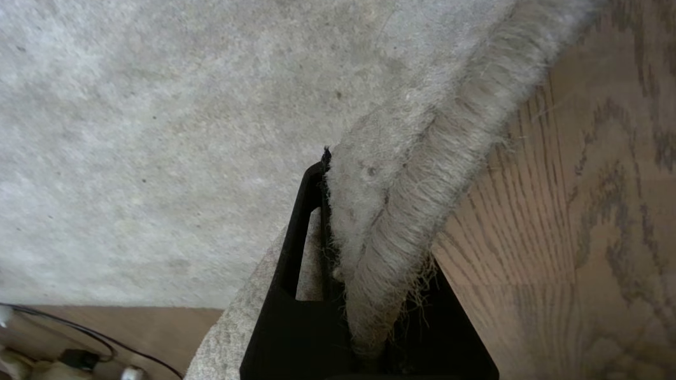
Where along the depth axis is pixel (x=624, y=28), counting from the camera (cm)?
About 21.4 cm.
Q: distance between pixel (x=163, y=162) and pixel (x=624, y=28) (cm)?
About 33.4 cm.
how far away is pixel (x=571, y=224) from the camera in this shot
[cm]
About 31.7 cm.
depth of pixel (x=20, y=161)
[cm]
About 40.9 cm.
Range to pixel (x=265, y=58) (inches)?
About 10.1 in.
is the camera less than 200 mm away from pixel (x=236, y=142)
No.
